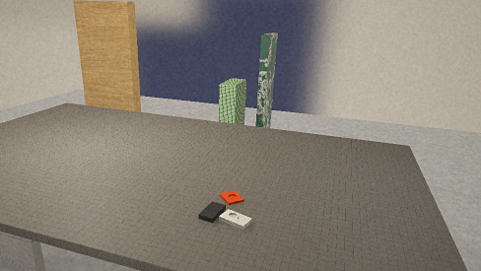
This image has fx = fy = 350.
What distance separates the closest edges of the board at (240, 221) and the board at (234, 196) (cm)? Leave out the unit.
4
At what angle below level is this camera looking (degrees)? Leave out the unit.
19
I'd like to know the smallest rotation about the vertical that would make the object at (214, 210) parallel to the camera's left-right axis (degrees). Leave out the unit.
67
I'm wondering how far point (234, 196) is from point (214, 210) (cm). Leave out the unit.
12
